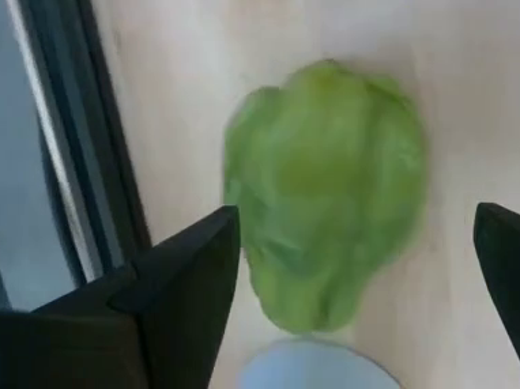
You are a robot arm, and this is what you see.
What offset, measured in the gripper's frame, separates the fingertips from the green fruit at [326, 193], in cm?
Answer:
Left 0.7 centimetres, up 0.0 centimetres and forward 1.7 centimetres
